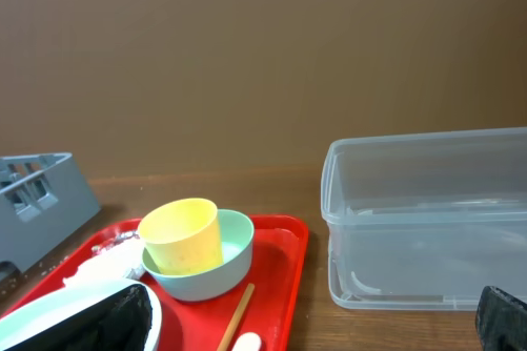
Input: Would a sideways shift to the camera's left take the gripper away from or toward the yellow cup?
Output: toward
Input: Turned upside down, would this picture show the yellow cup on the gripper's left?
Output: no
